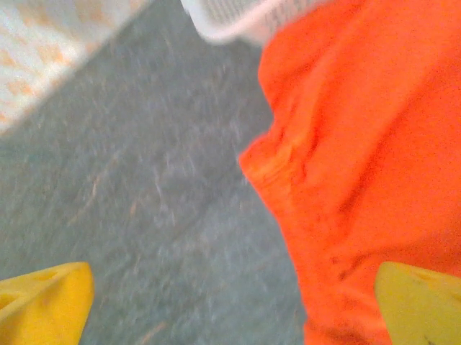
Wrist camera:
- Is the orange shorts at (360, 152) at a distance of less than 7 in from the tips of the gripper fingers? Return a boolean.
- True
